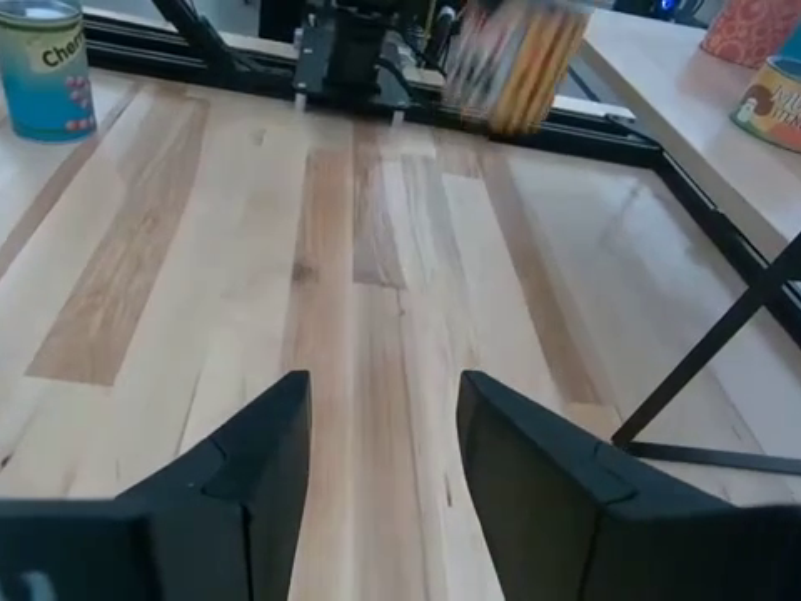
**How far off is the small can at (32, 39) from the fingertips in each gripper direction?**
Roughly 23.5 cm to the left, 9.9 cm up and 34.3 cm forward.

